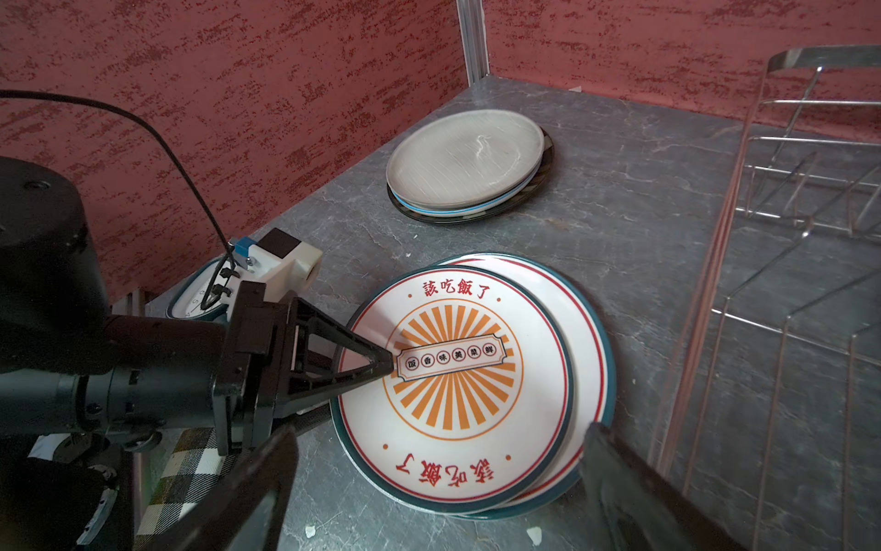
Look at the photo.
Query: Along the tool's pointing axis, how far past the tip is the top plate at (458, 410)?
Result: 9.8 cm
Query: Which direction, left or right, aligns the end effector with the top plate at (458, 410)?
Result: right
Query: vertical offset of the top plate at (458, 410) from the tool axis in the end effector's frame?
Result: down: 10.3 cm
